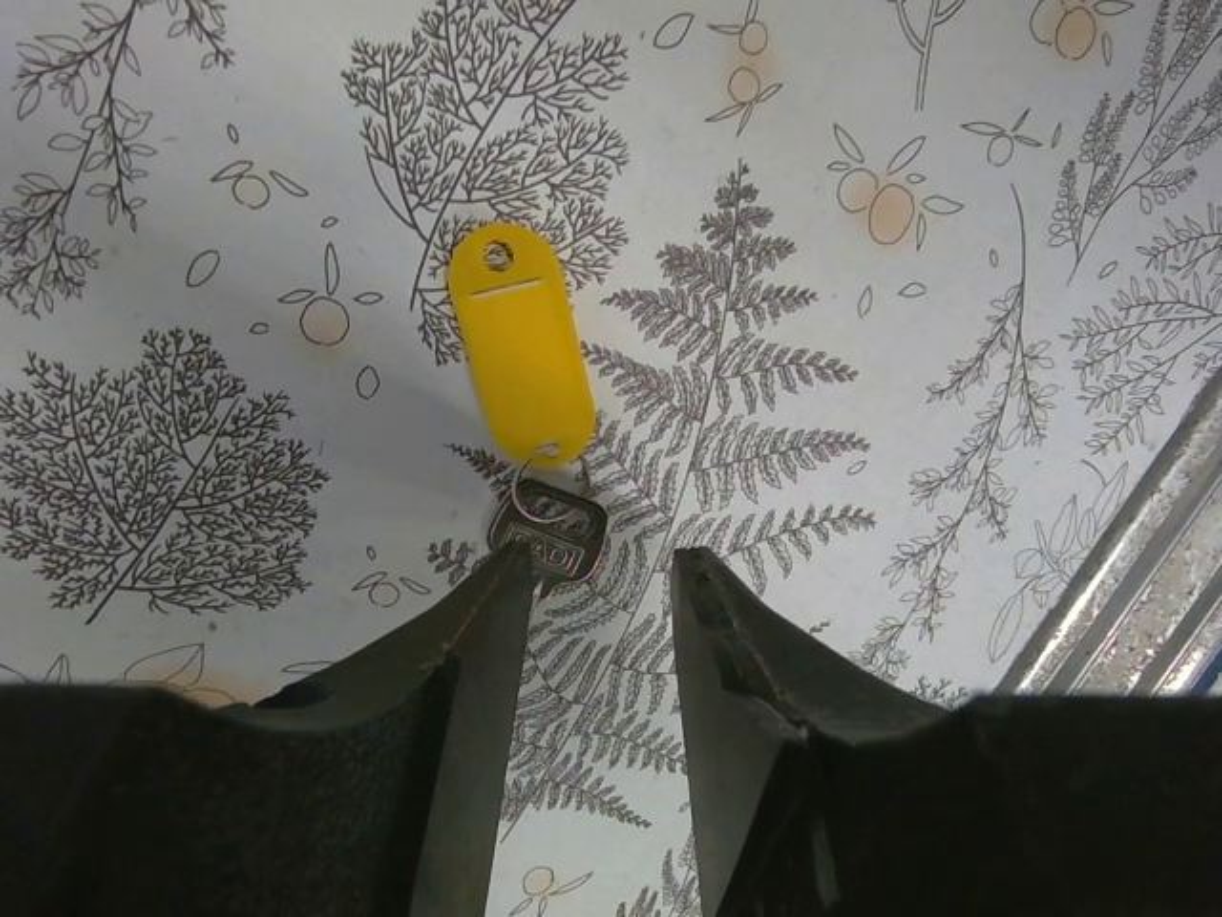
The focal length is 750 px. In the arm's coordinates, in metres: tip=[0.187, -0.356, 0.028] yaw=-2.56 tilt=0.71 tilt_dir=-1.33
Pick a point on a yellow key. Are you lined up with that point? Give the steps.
Yellow key: pixel (506, 277)
Spot straight below the gripper: (579, 539)
Error right in the image ≈ -0.015 m
Error up in the image ≈ 0.056 m
Image right, in the arm's axes = (cos(yaw), sin(yaw)) = (cos(-2.56), sin(-2.56)) = (-0.836, -0.549)
Image up, in the arm's axes = (-sin(yaw), cos(yaw)) = (0.549, -0.836)
Move = error right * image right + error up * image up = -0.015 * (-0.836, -0.549) + 0.056 * (0.549, -0.836) = (0.043, -0.039) m
New position = tip + move = (0.187, -0.356) + (0.043, -0.039) = (0.230, -0.395) m
Length of the move = sqrt(0.043^2 + (-0.039)^2) = 0.058 m
Lined up (within 0.02 m)? 0.058 >= 0.02, so no
